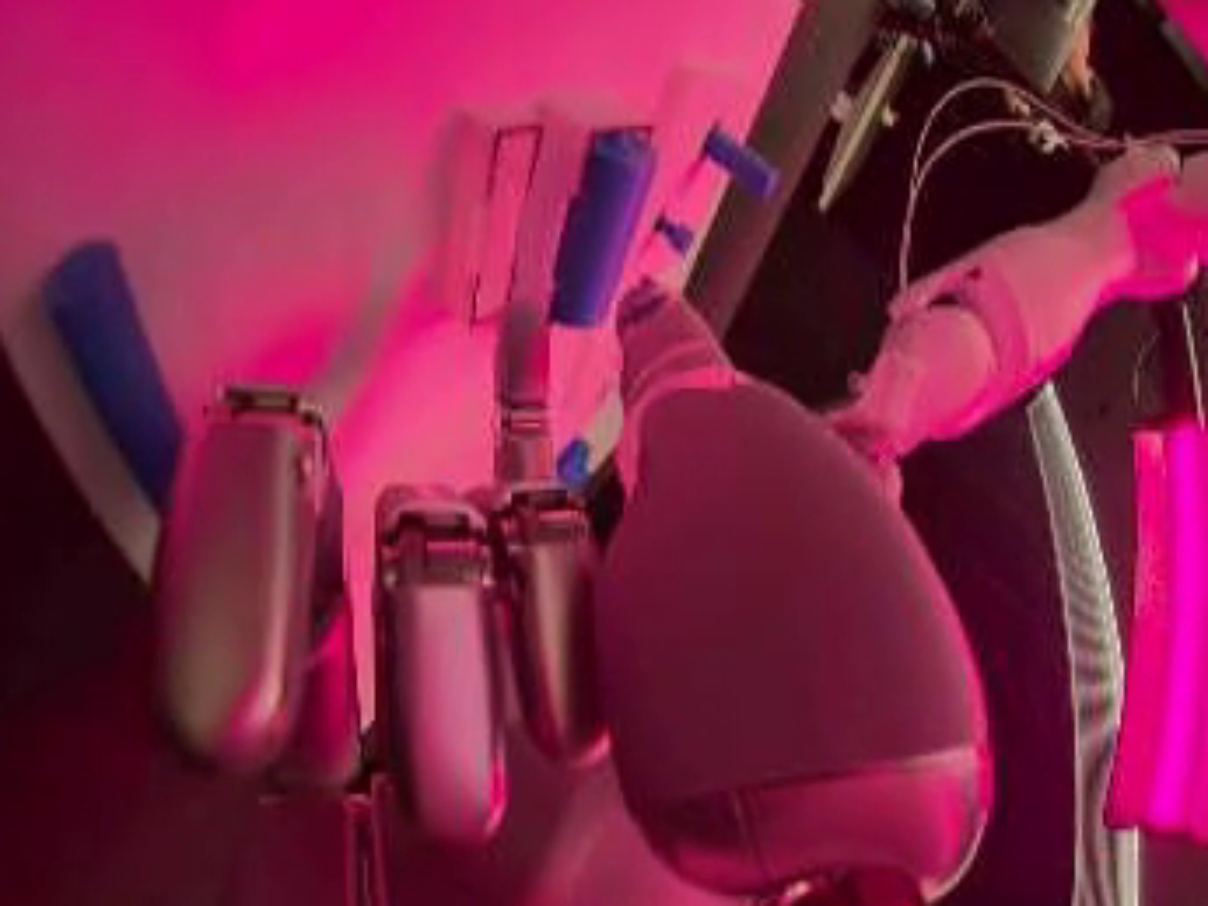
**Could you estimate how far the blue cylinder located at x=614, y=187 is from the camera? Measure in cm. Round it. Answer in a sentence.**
I'd say 14cm.

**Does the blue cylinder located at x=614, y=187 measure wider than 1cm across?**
Yes

